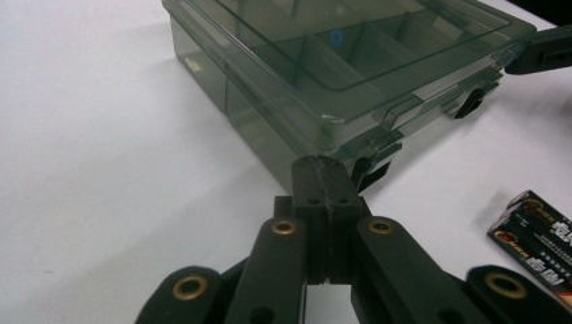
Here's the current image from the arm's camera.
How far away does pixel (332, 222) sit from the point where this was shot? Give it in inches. 3.0in
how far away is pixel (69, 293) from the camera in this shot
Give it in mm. 98mm
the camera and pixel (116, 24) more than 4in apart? yep
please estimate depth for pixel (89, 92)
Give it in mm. 152mm
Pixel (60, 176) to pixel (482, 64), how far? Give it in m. 0.218m
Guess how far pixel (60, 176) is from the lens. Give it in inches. 4.8in
